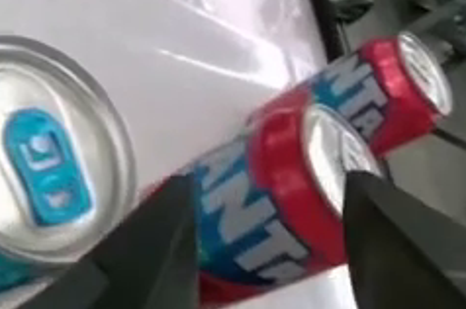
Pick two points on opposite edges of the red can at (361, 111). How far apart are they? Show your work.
Physical span ≈ 6.2 cm
Endpoints: (332, 62), (385, 152)
Span in pixels = √((385 − 332)² + (152 − 62)²) = 104 px
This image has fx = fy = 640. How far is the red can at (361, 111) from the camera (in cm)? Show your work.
Distance from the camera = focal length × physical span ÷ span in pixels = 640 × 6.2 ÷ 104 = 38.2 cm
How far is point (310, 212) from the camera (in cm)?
22.5
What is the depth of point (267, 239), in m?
0.230
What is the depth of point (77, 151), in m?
0.144
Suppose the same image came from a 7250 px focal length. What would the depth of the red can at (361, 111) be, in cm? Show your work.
Distance from the camera = focal length × physical span ÷ span in pixels = 7250 × 6.2 ÷ 104 = 432.2 cm
